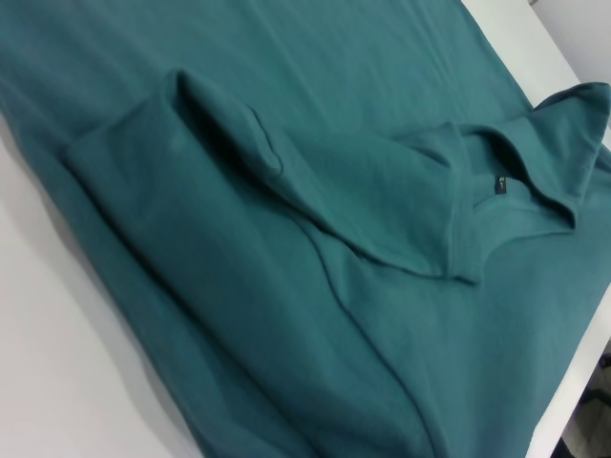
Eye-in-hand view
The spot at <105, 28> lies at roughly 23 centimetres from the camera.
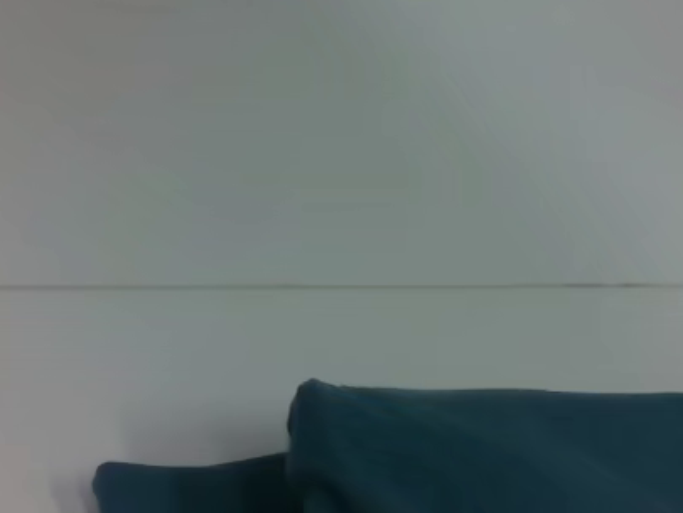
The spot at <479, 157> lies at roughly 55 centimetres from the camera.
